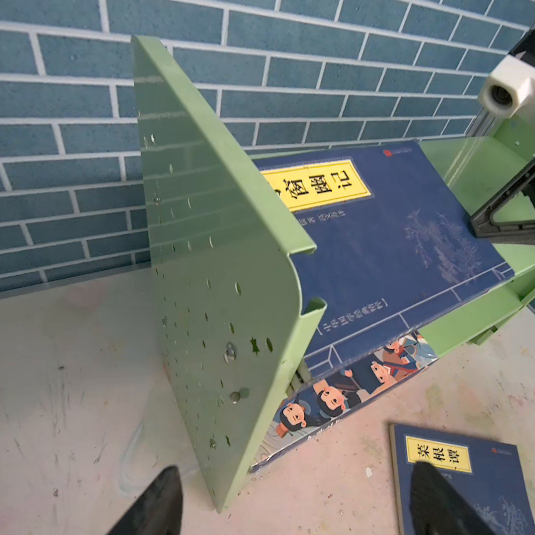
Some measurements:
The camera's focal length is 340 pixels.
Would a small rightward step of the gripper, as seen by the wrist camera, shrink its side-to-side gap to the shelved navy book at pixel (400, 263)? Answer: Yes.
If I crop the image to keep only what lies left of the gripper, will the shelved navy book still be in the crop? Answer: No.
